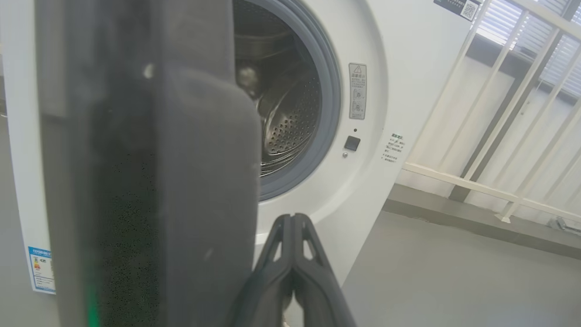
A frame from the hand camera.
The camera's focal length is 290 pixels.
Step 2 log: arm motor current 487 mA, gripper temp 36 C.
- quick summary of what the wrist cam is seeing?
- A tilted view of a white front-loading washing machine with its metal drum visible, a dark gripper at the bottom, a large dark grey blurry object on the left, and a white railing at the right.
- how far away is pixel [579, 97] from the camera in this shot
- Pixel [579, 97] sits 116.1 centimeters from the camera.
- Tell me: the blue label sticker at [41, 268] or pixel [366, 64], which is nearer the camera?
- Of the blue label sticker at [41, 268] and pixel [366, 64], nearest the camera position is pixel [366, 64].
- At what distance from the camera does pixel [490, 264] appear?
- Measured from the camera, pixel [490, 264] is 117.9 centimeters away.
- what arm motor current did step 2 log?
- Step 2 logged an arm motor current of 487 mA.
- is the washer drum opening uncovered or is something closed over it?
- The drum opening looks uncovered, with the metal drum visible inside.
